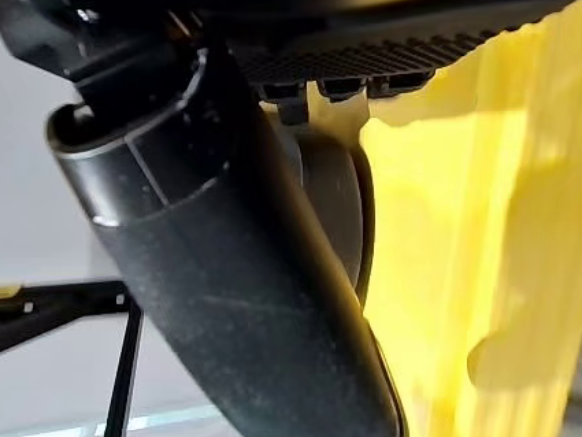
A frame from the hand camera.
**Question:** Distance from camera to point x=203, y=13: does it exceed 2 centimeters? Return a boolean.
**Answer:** True

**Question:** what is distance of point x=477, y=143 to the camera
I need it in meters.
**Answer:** It's about 0.134 meters away.

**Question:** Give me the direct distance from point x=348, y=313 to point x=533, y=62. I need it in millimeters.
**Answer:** roughly 99 millimeters

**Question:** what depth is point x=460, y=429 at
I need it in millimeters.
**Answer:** It's about 162 millimeters away.

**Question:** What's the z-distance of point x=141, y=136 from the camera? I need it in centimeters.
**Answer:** About 4.8 centimeters.

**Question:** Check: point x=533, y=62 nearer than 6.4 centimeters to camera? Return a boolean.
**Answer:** False

